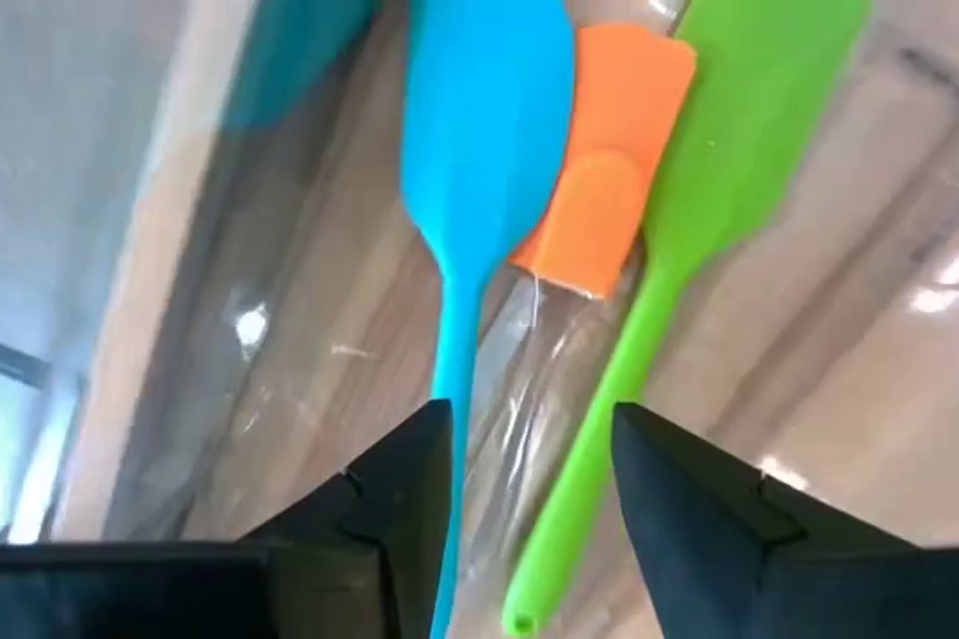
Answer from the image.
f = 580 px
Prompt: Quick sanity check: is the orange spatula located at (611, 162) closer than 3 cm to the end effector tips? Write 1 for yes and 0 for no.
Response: 0

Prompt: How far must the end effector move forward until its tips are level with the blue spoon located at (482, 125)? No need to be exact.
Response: About 5 cm, forward only.

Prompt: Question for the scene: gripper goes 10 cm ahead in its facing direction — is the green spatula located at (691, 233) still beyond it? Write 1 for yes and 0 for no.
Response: 0

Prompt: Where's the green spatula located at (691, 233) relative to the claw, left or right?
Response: Hmm, right.

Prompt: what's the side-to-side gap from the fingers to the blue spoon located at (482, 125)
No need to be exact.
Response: Close to 1 cm left.

